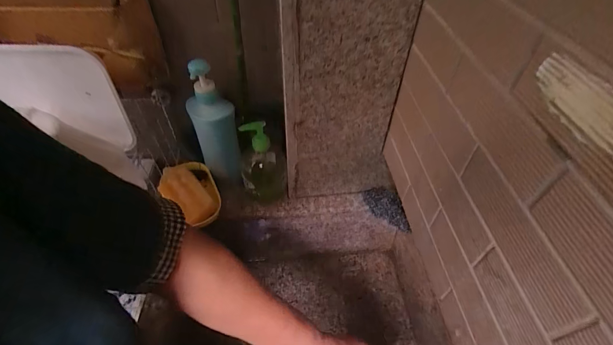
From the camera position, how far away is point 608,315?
180mm

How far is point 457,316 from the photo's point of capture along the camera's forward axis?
0.35 meters

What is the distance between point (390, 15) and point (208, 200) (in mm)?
418

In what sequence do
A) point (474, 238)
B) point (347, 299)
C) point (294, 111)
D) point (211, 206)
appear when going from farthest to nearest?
1. point (347, 299)
2. point (211, 206)
3. point (294, 111)
4. point (474, 238)

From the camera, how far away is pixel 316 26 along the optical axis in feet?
1.39

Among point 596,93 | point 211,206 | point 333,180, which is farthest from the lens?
point 333,180

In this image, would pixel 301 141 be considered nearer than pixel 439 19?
No

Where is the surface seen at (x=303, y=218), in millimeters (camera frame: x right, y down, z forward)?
(-7, 98, 663)

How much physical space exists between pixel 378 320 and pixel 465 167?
504 millimetres

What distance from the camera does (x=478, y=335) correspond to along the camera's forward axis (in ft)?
1.02

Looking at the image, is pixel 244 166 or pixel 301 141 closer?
pixel 301 141

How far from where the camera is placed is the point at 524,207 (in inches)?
9.42

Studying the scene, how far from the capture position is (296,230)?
701 mm

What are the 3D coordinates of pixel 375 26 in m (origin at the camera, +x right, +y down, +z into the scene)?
(0.095, -0.200, 0.430)

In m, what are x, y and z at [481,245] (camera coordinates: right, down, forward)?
(0.164, 0.069, 0.294)

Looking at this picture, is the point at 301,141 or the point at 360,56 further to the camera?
the point at 301,141

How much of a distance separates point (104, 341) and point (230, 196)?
41.2 centimetres

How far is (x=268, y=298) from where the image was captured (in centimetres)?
37.2

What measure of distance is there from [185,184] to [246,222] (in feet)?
0.48

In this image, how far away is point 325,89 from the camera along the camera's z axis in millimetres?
485

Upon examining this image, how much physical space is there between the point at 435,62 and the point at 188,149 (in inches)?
21.78

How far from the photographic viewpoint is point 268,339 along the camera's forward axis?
375 mm

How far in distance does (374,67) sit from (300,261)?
20.33 inches
